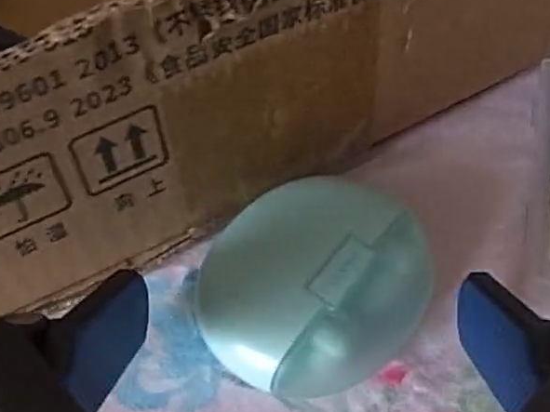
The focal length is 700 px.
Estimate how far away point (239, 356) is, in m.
0.14
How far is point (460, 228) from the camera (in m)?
0.18
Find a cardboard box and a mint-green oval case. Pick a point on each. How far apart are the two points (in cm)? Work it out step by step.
Cardboard box: at (276, 90), depth ≈ 15.9 cm
Mint-green oval case: at (315, 285), depth ≈ 14.5 cm
Gap in the image plane ≈ 4.3 cm
Depth gap = 15.9 - 14.5 = 1.4 cm
Distance = √(gap in the image plane² + depth gap²) = √(4.3² + 1.4²) = 4.5 cm
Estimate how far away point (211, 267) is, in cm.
15.0
